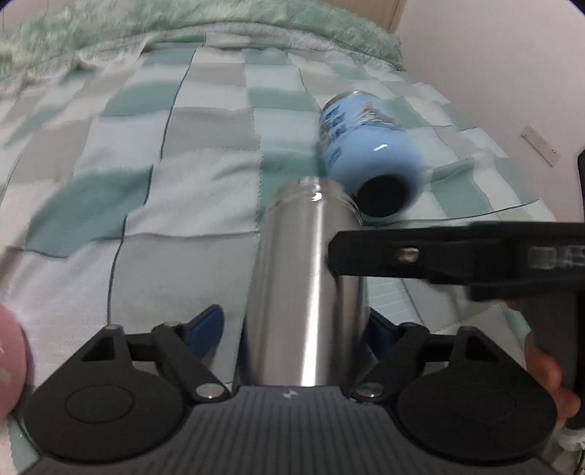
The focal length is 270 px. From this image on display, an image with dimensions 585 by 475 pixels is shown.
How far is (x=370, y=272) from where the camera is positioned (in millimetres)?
104

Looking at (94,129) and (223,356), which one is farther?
(94,129)

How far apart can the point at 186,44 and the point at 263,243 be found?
56.2cm

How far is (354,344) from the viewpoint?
0.344 ft

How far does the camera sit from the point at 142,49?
402mm

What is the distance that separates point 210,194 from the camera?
0.663 ft

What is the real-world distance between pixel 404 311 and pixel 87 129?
0.363 meters

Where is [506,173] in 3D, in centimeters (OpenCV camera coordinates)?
(35.9, -11.8, 35.0)

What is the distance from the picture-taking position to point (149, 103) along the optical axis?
273 millimetres

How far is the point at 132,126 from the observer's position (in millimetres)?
239

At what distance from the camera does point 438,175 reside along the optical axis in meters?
0.288

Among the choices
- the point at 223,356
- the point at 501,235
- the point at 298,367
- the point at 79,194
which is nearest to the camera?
the point at 501,235

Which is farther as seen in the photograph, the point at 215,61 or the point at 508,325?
the point at 215,61

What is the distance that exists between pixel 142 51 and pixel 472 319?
698mm

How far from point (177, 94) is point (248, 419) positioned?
36.8 cm

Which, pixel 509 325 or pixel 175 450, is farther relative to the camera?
pixel 509 325

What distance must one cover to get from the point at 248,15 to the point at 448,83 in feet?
4.812

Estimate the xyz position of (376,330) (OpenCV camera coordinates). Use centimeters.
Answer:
(3.7, 3.9, 11.6)

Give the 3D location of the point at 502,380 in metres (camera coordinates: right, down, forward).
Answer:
(0.055, 0.036, 0.050)

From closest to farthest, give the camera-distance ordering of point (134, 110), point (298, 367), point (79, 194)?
point (298, 367), point (79, 194), point (134, 110)

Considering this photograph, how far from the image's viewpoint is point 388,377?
6.5 cm

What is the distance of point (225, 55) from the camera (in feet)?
1.420

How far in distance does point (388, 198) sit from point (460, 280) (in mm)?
136
